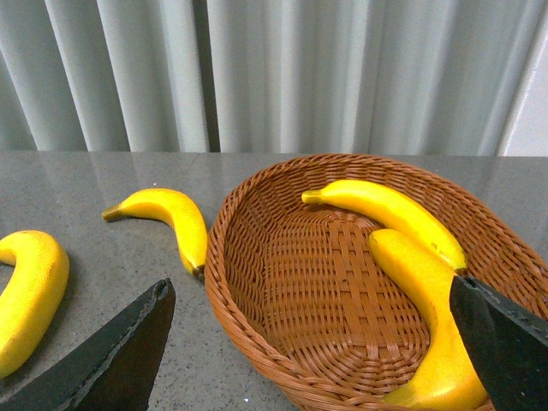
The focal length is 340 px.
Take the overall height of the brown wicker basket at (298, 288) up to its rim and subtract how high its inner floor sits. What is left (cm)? 6
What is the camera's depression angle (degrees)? 29
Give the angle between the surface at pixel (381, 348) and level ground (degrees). 4
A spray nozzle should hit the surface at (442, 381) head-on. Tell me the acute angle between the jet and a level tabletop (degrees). 73
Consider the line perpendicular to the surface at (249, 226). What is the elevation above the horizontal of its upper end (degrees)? 27
